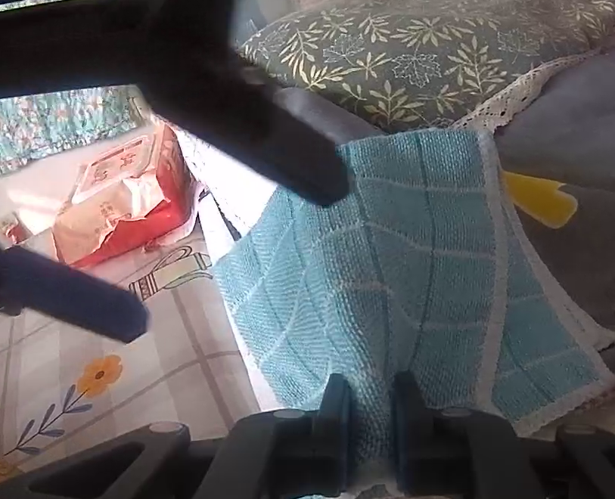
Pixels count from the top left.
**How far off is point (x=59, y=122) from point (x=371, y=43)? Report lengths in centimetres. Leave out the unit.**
157.7

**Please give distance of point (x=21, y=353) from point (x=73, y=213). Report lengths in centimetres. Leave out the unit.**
12.4

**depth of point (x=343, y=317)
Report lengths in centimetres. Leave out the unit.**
12.9

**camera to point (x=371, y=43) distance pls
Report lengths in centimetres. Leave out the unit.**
43.5

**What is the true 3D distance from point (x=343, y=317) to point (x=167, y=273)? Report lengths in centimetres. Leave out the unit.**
31.2

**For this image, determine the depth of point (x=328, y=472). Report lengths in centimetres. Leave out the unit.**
9.2

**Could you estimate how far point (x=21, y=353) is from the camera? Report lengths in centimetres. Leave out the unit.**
39.9

